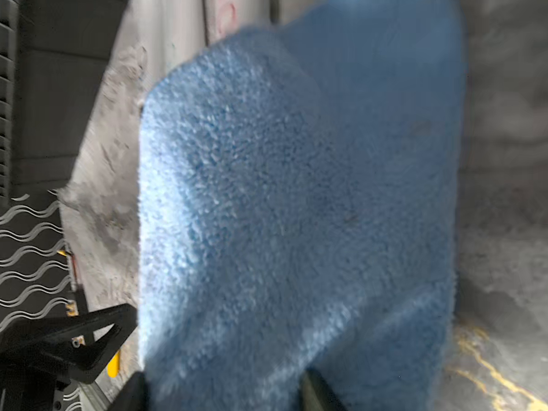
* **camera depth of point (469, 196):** 5.6 inches
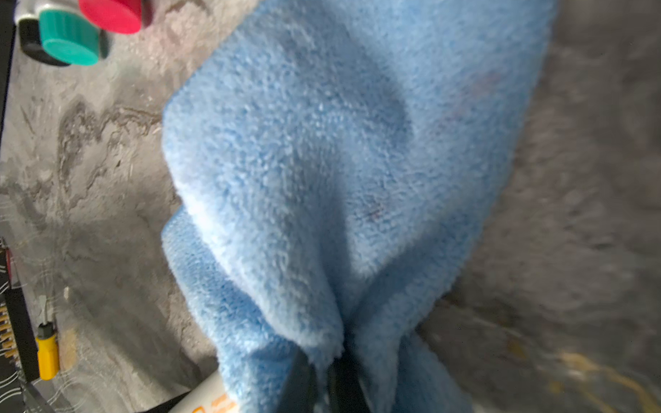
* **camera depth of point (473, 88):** 2.7 inches
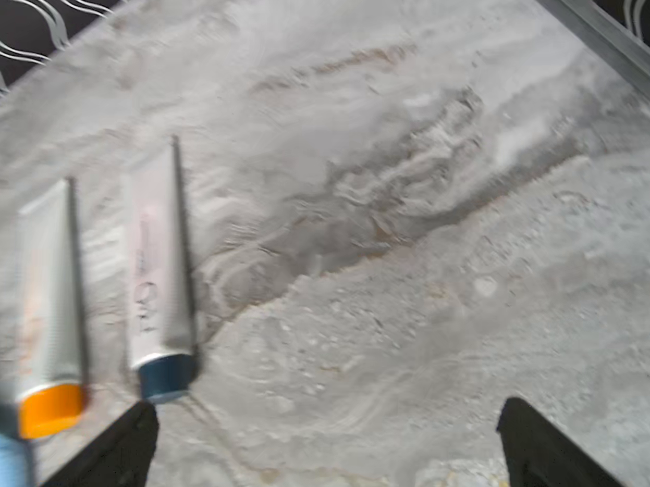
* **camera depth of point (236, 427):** 8.2 inches
